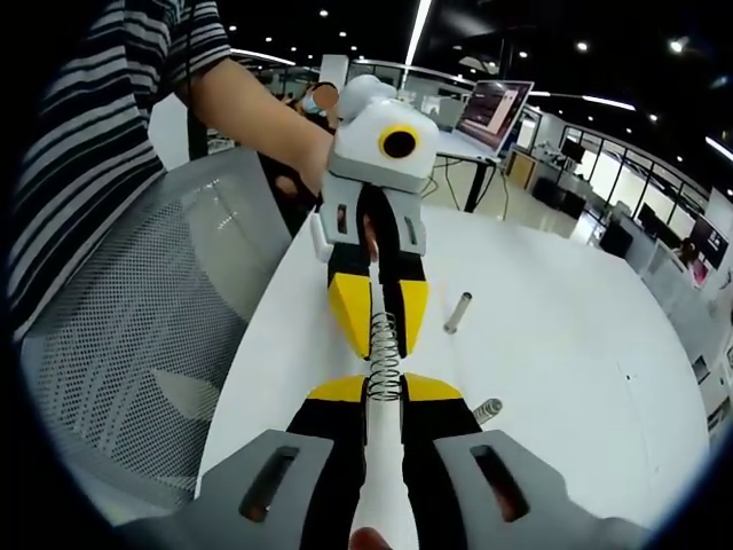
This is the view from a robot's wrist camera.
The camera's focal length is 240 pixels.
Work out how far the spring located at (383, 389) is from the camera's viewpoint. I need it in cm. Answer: ~11.8cm
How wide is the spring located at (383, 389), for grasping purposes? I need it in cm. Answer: ~1.6cm
